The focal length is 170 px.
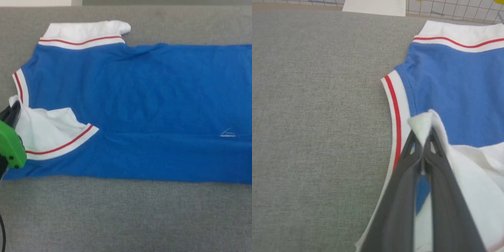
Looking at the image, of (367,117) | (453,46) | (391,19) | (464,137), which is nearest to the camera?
(464,137)

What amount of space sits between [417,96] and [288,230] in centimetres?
15.6

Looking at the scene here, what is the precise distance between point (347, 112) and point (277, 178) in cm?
8.1

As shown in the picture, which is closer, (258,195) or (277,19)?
(258,195)

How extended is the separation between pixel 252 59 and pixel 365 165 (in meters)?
0.196

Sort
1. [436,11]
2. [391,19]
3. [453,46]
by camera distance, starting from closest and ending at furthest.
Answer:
[453,46] < [391,19] < [436,11]

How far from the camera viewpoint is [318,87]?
0.199 meters

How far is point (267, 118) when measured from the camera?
0.622 feet

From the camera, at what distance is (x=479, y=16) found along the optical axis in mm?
645

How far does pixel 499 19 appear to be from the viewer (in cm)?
63.8

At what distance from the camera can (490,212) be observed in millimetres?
106

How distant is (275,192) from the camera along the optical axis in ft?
0.522

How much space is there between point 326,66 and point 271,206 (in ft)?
0.487

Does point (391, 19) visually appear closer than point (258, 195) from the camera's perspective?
No

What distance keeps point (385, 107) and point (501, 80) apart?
0.456 ft

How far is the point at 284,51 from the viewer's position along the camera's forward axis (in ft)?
0.761

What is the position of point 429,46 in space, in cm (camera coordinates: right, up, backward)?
(6.3, 9.9, -19.8)

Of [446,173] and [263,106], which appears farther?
[263,106]

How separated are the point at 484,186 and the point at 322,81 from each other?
0.189m

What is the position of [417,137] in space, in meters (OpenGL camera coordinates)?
(0.021, -0.006, -0.089)

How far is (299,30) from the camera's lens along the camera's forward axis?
0.250m

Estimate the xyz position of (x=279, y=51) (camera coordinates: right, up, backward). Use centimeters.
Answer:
(-12.0, 9.2, -23.2)

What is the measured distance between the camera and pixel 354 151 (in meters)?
0.164
